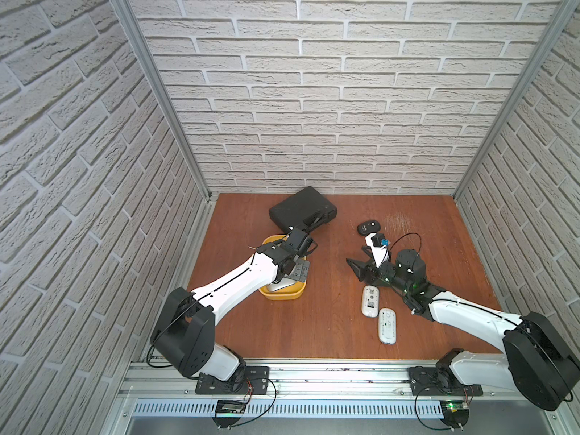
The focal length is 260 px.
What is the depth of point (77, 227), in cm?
59.1
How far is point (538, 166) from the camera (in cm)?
80.8
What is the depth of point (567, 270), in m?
0.709
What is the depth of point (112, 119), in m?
0.692
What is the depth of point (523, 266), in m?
0.864
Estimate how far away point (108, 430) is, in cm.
69.2
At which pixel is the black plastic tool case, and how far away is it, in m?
(305, 210), 1.094 m
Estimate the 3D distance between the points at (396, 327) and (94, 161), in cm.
94.7
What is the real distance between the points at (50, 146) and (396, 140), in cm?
101.1
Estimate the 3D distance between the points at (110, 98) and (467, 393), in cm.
124.6
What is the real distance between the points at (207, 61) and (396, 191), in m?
0.914
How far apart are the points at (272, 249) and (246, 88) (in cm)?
59.8
